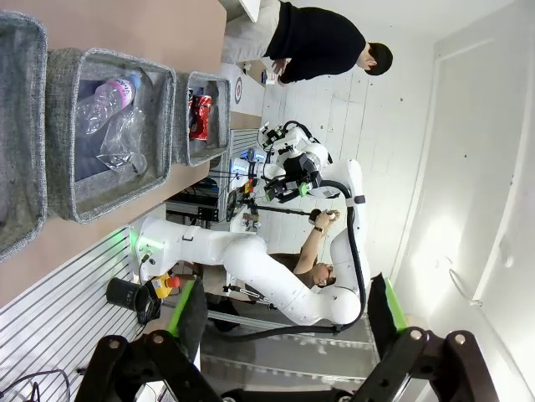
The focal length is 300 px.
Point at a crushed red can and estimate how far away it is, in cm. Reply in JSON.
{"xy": [201, 100], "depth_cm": 75.4}
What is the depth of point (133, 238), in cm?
85.5
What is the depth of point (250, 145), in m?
2.55
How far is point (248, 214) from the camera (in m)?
2.42
